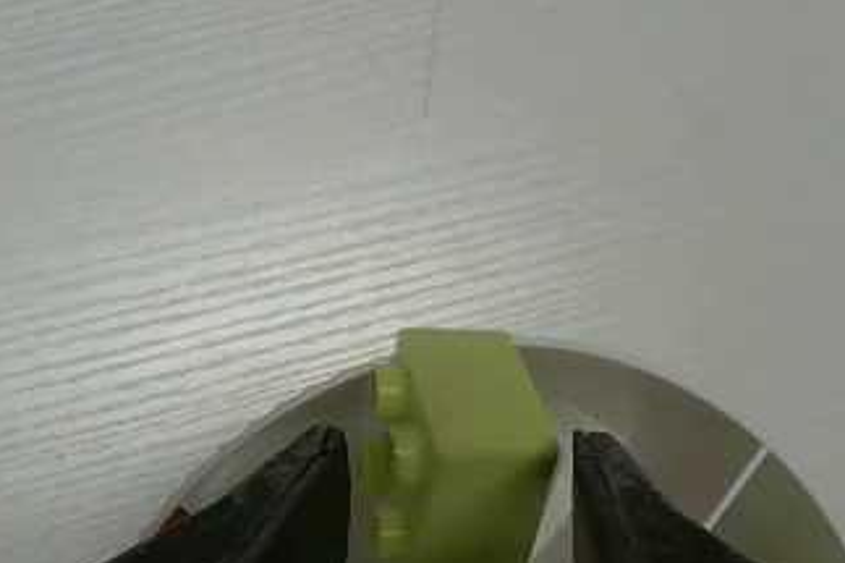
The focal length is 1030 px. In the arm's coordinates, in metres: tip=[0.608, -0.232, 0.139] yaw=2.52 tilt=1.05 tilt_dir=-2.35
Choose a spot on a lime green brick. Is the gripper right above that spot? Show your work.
Lime green brick: at (459, 470)
Where the gripper would land: (459, 452)
Error right in the image ≈ -0.003 m
Error up in the image ≈ -0.002 m
Image right, in the arm's axes = (cos(yaw), sin(yaw)) = (cos(2.52), sin(2.52)) = (-0.813, 0.582)
Image up, in the arm's axes = (-sin(yaw), cos(yaw)) = (-0.582, -0.813)
Move = error right × image right + error up × image up = -0.003 × (-0.813, 0.582) + (-0.002) × (-0.582, -0.813) = (0.004, 0.000) m
New position = tip + move = (0.608, -0.232) + (0.004, 0.000) = (0.612, -0.232) m
Length of the move = √(0.004² + 0.000²) = 0.004 m
Lined up (within 0.02 m)? 0.004 < 0.02, so yes
